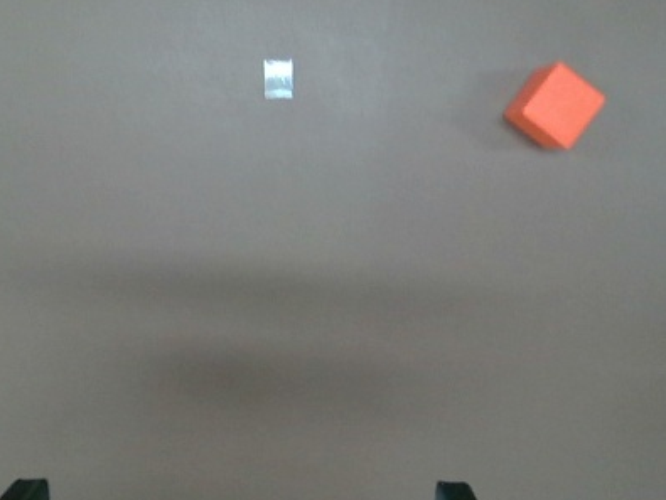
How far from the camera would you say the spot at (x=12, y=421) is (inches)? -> The spot at (x=12, y=421) appears at a camera distance of 23.1 inches.
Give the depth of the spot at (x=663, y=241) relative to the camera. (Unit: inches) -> Looking through the camera, the spot at (x=663, y=241) is about 23.8 inches away.
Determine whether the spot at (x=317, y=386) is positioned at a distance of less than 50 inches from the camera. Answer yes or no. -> yes
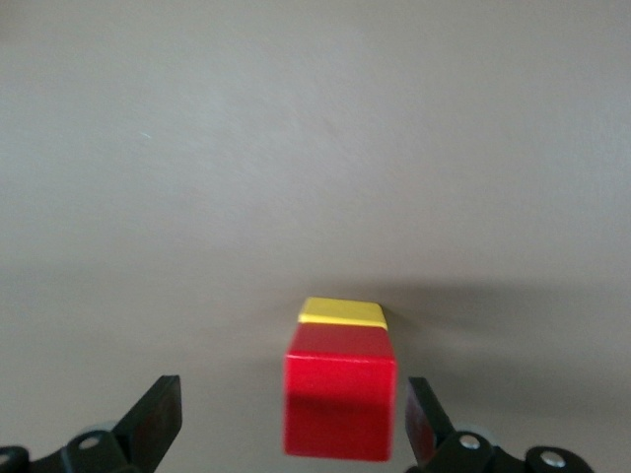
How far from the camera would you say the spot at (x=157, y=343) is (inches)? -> The spot at (x=157, y=343) appears at a camera distance of 11.1 inches.
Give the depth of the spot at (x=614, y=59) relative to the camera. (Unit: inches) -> Looking through the camera, the spot at (x=614, y=59) is about 9.6 inches away.
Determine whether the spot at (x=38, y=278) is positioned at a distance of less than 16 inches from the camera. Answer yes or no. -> yes
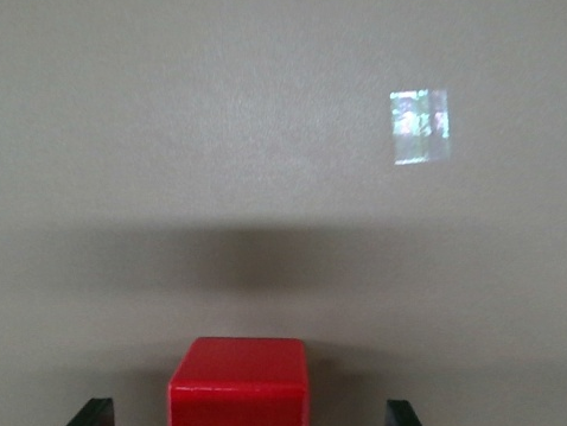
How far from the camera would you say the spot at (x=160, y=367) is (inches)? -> The spot at (x=160, y=367) appears at a camera distance of 8.0 inches.
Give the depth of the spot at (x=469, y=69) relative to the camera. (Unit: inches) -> Looking through the camera, the spot at (x=469, y=69) is about 7.7 inches away.
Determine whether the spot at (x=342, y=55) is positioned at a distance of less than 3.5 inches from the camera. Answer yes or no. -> no
